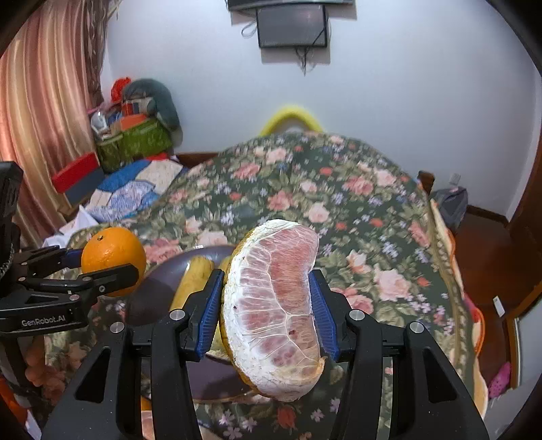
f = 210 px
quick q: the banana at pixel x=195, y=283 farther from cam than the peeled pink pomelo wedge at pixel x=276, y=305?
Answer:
yes
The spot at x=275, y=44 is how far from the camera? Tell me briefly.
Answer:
85 cm, roughly.
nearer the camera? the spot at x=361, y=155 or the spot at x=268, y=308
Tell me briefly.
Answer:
Closer: the spot at x=268, y=308
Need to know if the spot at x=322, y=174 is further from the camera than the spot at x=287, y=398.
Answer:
yes
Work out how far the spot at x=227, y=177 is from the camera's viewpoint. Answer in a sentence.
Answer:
The camera is 47 cm from the spot at x=227, y=177.
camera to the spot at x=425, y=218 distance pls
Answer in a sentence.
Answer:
It's 32 cm away.
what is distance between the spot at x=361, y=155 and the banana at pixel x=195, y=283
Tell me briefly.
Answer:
approx 46 cm
